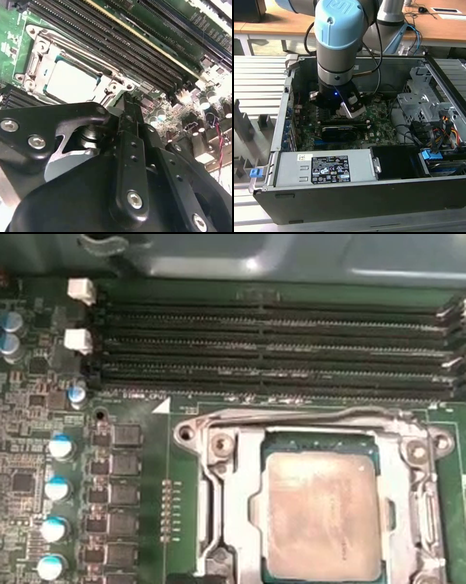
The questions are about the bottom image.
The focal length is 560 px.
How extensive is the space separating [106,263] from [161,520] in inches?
3.90

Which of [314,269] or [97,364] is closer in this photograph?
[97,364]

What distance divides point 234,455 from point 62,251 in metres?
0.099

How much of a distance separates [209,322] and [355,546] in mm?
96

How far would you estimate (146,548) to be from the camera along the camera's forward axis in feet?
0.635

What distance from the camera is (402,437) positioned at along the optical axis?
0.210m

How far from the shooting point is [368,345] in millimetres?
220

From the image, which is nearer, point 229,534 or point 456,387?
point 229,534

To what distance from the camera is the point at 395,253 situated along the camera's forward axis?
0.683 ft

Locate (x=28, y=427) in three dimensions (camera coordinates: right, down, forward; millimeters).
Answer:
(-75, 7, 198)

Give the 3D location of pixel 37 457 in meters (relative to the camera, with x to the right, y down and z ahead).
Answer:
(-0.071, 0.018, 0.196)

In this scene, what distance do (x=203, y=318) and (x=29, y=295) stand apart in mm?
69

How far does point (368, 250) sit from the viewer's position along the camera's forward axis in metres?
0.206

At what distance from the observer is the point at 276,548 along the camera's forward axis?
0.192m

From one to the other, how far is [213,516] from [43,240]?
4.55 inches

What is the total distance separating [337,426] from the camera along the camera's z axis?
210 mm

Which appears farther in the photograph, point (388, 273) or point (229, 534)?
point (388, 273)

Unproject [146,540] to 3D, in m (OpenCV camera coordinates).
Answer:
(-0.030, 0.046, 0.194)

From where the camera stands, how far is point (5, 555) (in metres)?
0.187

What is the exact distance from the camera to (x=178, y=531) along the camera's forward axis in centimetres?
19.6

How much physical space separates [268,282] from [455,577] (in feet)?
0.417
